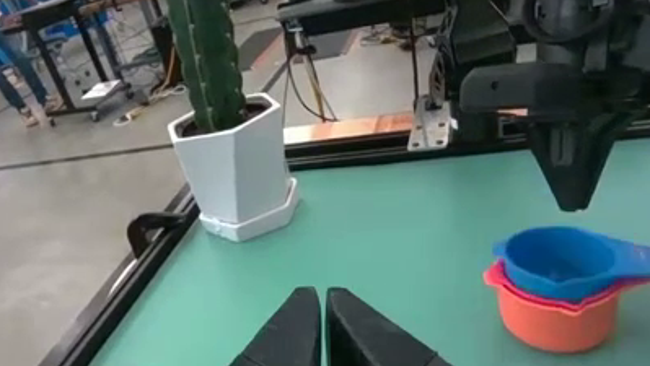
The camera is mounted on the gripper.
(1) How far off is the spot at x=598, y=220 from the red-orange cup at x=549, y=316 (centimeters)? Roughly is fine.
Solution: 19 centimeters.
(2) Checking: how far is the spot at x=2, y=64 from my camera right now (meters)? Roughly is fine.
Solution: 4.28 meters.
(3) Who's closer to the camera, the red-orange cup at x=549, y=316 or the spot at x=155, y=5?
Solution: The red-orange cup at x=549, y=316.
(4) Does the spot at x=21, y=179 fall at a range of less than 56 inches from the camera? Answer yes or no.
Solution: No.
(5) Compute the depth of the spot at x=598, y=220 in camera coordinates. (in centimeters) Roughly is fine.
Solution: 52 centimeters.
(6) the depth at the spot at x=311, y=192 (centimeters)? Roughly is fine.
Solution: 69 centimeters.
